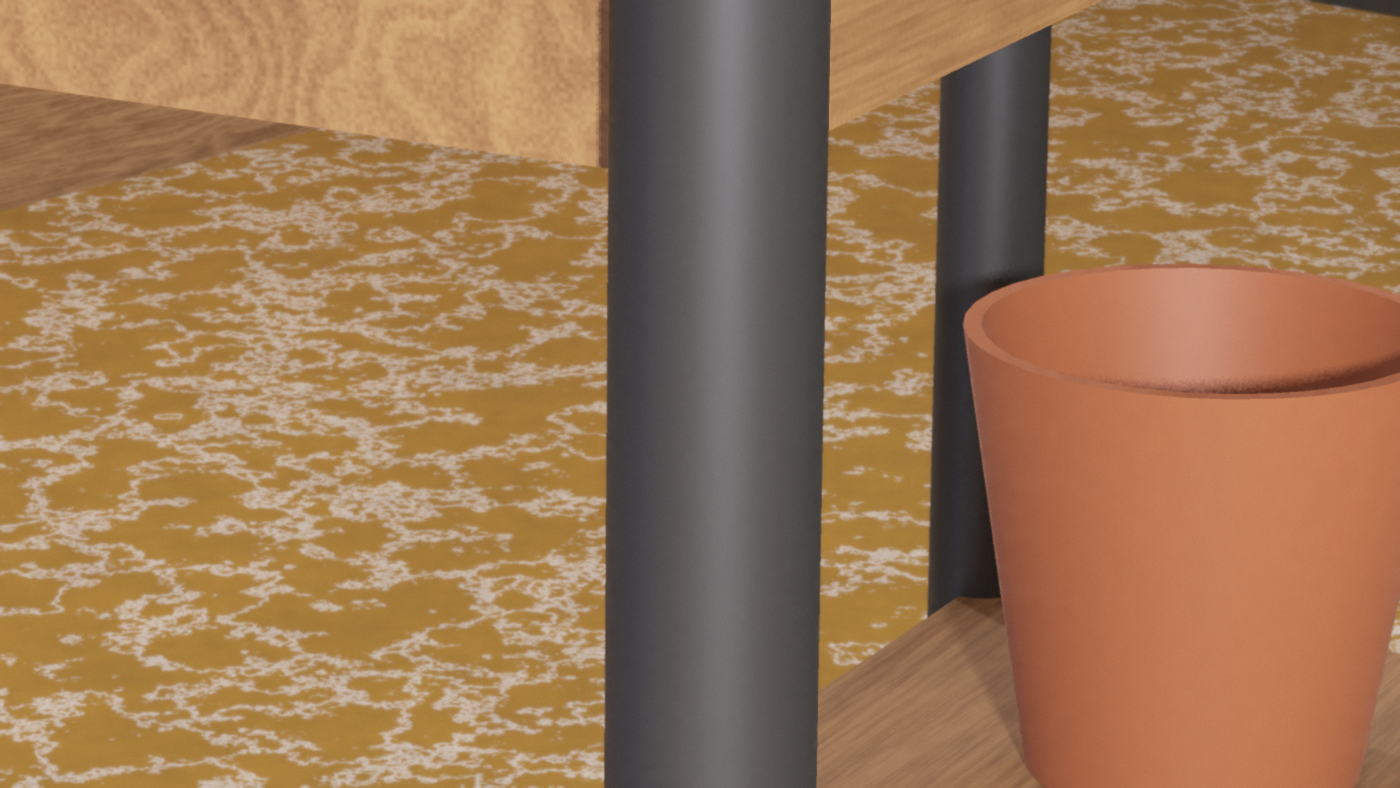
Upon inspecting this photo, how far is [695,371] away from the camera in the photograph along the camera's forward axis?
493 millimetres

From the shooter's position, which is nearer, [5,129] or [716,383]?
[716,383]

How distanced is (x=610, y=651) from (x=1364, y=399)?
389 mm

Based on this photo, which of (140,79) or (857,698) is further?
(857,698)

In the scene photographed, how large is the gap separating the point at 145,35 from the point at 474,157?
4.402 m

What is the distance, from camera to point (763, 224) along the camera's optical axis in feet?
1.606

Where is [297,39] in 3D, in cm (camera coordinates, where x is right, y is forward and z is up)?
(-3.8, 51.5, 3.3)

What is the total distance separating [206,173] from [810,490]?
4379 millimetres

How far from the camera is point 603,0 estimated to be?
499mm

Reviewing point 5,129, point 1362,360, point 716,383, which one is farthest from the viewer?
point 5,129

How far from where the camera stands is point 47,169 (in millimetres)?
4753

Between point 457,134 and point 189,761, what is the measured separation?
9.704 ft

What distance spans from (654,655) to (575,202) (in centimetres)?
427.4

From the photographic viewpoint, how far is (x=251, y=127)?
194.59 inches

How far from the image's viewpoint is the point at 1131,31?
5.432m

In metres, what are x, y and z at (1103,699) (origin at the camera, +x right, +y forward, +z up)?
(0.066, 0.901, -0.050)

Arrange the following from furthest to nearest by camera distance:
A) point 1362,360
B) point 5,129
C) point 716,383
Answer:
1. point 5,129
2. point 1362,360
3. point 716,383

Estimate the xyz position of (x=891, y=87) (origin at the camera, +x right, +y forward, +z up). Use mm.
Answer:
(18, 529, 30)

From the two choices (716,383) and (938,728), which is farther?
(938,728)

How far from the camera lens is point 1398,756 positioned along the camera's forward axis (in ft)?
3.073

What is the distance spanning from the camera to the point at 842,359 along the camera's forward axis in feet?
14.158

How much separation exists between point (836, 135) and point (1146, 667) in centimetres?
412.6

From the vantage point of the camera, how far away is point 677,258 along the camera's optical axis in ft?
1.609
